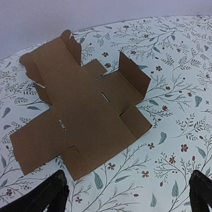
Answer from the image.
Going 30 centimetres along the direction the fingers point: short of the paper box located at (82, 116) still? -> Nope
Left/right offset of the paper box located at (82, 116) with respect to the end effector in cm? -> Left by 9.0 centimetres
